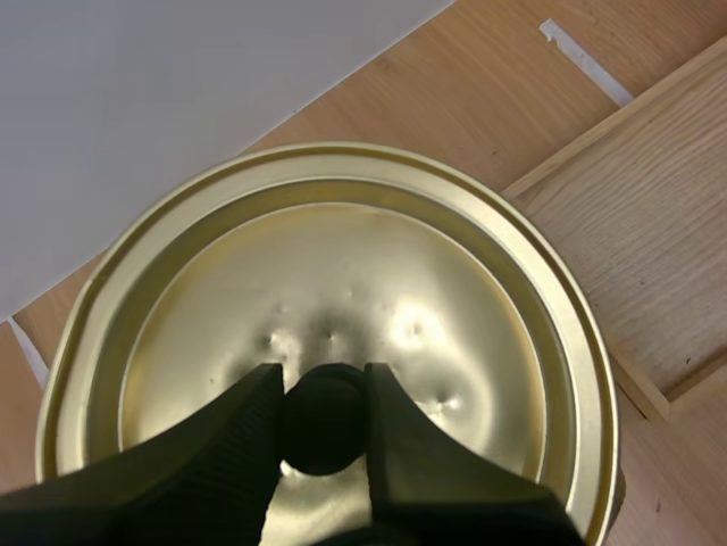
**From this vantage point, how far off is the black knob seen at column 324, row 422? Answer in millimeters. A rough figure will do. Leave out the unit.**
119

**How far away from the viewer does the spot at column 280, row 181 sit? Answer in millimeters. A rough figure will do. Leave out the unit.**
146

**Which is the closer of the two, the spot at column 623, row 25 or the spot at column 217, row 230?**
spot at column 217, row 230

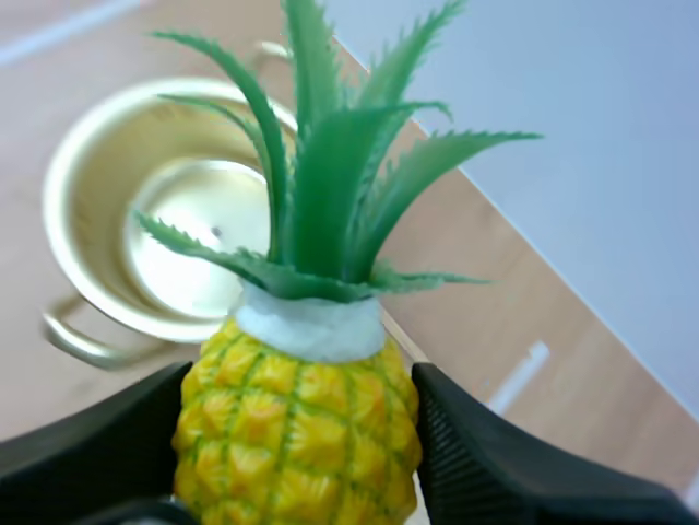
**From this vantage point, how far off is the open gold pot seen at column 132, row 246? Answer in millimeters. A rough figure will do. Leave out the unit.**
287

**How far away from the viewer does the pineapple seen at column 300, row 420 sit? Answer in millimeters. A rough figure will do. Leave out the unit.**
83

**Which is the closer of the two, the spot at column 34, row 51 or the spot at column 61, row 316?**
spot at column 61, row 316

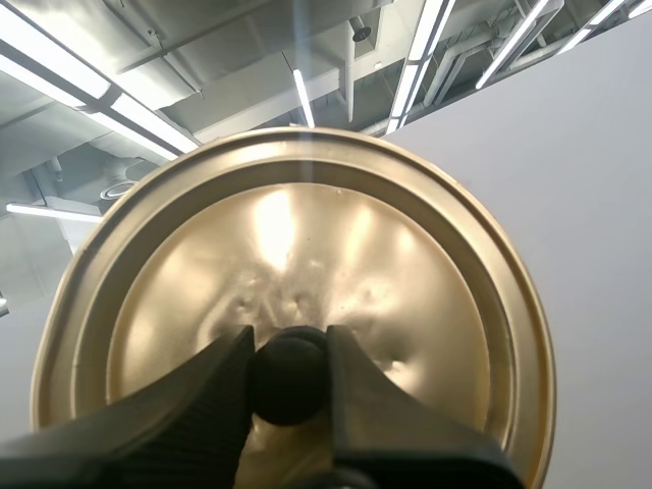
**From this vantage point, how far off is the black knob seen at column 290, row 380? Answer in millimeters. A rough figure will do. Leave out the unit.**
118

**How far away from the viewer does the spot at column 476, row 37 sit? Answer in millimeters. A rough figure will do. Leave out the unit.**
3385

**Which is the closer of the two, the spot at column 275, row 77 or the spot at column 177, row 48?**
spot at column 177, row 48

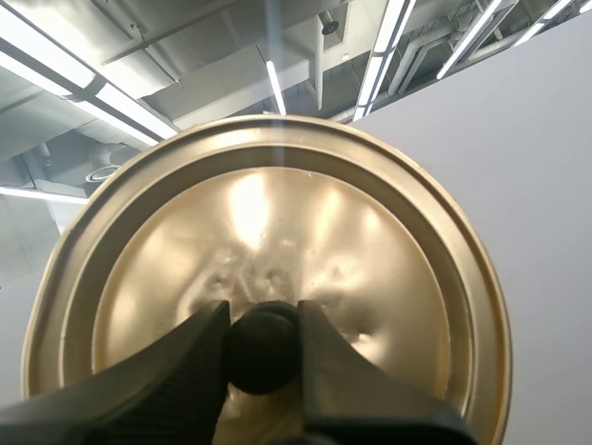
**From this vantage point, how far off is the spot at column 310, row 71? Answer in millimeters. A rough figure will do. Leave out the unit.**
3271

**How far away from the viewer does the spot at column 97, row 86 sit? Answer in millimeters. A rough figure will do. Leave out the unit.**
1374

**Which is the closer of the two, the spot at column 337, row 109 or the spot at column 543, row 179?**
spot at column 543, row 179

